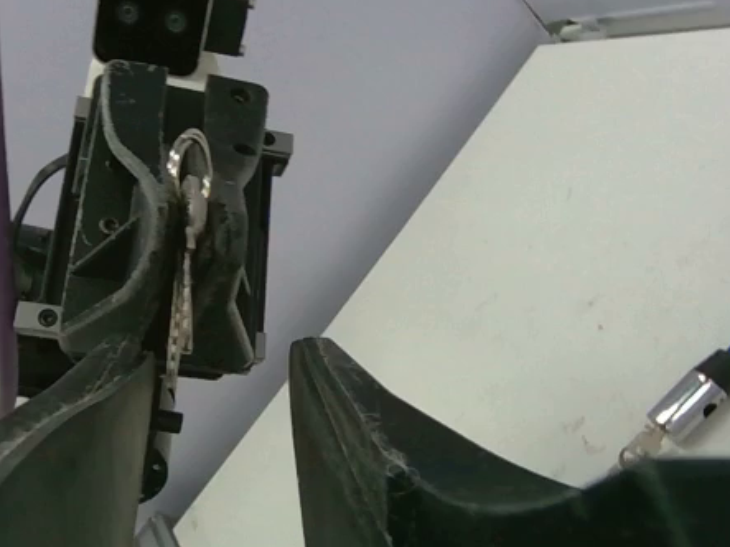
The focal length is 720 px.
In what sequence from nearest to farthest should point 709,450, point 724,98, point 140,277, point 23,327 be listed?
1. point 140,277
2. point 23,327
3. point 709,450
4. point 724,98

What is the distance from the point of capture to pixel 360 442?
9.0 cm

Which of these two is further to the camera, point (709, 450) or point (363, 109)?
point (363, 109)

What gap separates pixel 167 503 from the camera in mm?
814

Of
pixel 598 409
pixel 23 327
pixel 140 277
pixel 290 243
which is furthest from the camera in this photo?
pixel 290 243

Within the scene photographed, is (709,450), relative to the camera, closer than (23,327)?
No

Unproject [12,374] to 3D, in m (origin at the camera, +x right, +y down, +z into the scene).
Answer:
(-0.148, 0.043, 0.281)

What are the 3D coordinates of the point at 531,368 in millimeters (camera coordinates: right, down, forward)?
(127, 75, 597)

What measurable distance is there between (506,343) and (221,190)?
492 mm

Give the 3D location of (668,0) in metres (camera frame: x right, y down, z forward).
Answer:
(0.295, -0.271, 0.768)

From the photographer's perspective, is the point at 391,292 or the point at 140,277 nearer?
the point at 140,277

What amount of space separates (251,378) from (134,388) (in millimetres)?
730

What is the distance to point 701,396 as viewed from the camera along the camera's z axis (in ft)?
1.547

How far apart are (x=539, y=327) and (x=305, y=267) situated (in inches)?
12.14

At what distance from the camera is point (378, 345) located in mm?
744

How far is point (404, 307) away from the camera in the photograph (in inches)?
29.71

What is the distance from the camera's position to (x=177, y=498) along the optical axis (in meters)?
0.818

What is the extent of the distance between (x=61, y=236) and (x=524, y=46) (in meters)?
0.797

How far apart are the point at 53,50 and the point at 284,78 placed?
0.808 ft

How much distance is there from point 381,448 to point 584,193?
24.78 inches

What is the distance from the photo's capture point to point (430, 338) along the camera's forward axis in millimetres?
697

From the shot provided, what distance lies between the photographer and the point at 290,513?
0.675 m

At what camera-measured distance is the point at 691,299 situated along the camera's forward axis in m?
0.543
